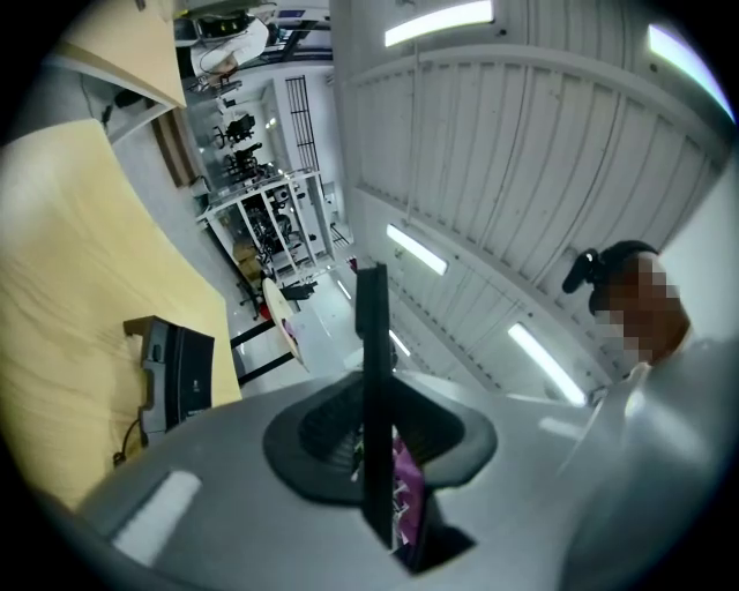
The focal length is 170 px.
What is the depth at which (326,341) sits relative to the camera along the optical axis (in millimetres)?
1242

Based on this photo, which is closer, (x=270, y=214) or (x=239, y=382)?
(x=239, y=382)

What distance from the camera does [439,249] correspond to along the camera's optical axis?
243.6 cm

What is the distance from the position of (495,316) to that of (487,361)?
98.6 cm

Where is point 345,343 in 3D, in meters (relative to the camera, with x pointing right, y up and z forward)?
(-0.784, -1.724, 5.211)

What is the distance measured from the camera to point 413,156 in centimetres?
195.0

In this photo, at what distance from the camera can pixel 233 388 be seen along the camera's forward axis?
327mm

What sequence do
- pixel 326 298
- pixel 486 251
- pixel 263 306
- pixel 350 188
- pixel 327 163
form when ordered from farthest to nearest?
pixel 327 163, pixel 326 298, pixel 350 188, pixel 263 306, pixel 486 251

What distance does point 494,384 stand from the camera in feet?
8.069

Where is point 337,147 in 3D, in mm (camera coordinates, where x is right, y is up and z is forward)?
(-1556, 6563, 6750)

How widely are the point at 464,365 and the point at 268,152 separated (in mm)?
9890

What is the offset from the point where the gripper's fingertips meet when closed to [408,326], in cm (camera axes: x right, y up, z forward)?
(95.6, -94.6, 431.4)

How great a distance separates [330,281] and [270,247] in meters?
3.047

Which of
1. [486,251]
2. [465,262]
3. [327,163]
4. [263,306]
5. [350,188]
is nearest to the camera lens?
[486,251]

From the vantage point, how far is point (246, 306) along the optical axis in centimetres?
249.3

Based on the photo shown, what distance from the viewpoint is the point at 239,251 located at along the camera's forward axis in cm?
231.3

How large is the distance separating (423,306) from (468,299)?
1.189 metres

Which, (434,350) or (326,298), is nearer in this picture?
(434,350)

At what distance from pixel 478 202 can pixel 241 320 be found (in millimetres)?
3349

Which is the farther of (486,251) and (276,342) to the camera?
(276,342)

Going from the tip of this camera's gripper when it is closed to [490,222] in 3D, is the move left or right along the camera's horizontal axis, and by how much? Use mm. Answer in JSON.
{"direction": "right", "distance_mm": 1265}

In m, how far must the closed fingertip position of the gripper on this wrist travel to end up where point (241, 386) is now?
1.921

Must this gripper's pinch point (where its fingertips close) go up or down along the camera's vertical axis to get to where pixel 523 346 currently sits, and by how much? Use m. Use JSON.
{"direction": "down", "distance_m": 0.551}

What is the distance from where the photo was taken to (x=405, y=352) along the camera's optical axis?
184.11 inches

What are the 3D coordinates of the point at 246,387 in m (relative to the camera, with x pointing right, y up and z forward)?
(-1.277, -1.023, 1.420)

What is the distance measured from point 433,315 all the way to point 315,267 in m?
2.696

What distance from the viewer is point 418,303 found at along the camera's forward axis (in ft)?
11.725
